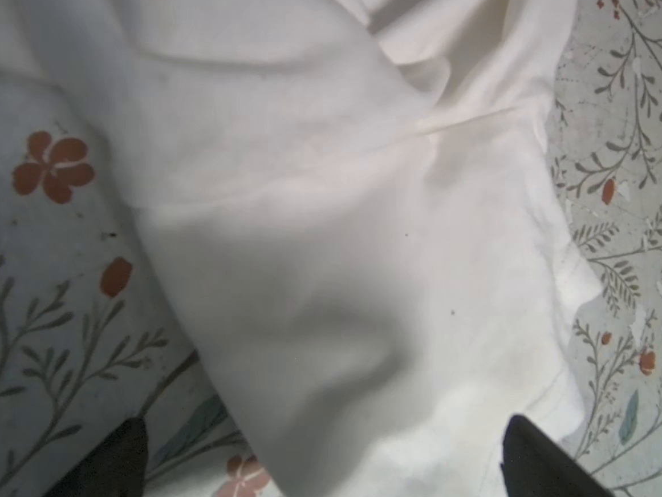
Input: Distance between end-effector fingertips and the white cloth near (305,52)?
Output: ~8.4 centimetres.
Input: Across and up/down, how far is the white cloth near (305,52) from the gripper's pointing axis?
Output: 0.2 centimetres left, then 8.1 centimetres up.
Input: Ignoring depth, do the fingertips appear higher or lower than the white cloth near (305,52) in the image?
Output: Lower.
